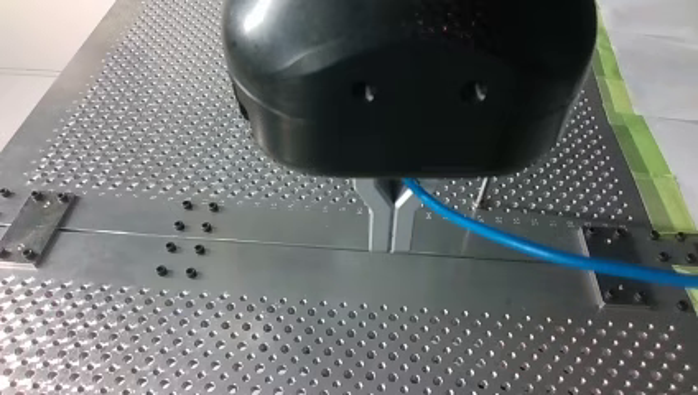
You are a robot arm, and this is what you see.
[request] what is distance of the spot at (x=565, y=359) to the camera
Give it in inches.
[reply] 18.2 inches
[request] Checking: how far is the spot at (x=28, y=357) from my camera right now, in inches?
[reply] 17.8 inches
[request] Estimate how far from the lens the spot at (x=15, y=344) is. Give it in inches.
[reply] 18.1 inches
